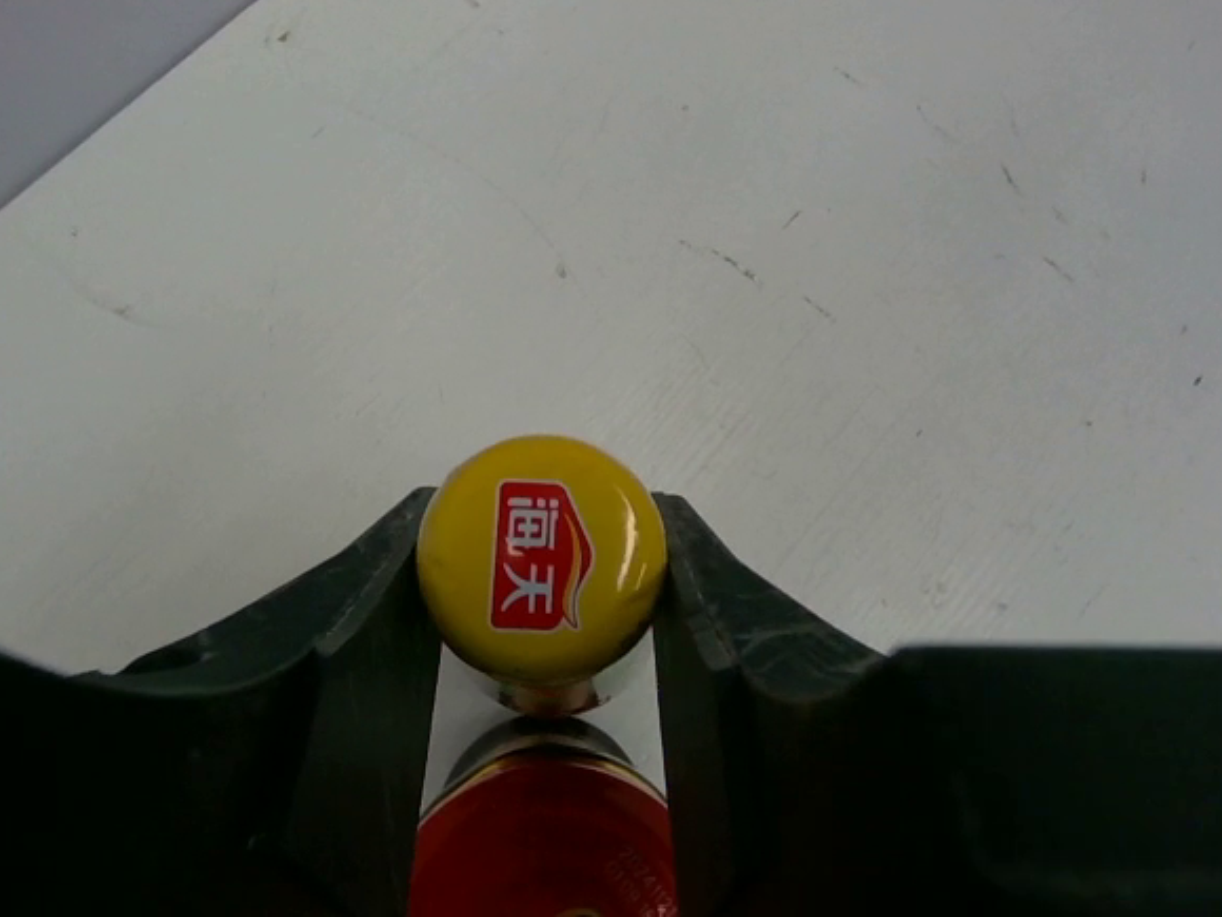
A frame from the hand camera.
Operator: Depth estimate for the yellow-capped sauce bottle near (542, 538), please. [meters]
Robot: 0.113 m
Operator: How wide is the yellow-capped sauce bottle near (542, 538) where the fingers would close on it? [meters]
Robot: 0.034 m
